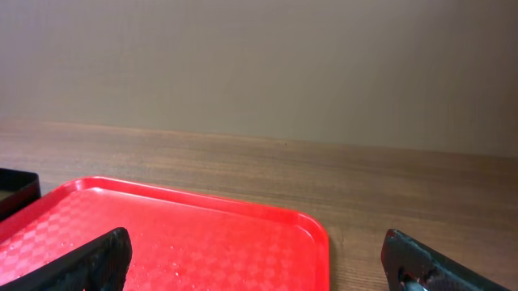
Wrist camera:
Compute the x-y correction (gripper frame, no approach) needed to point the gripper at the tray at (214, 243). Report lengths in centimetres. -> It's 5.4 centimetres to the left and 18.1 centimetres down.
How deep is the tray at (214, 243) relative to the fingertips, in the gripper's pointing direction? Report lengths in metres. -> 0.177 metres ahead.
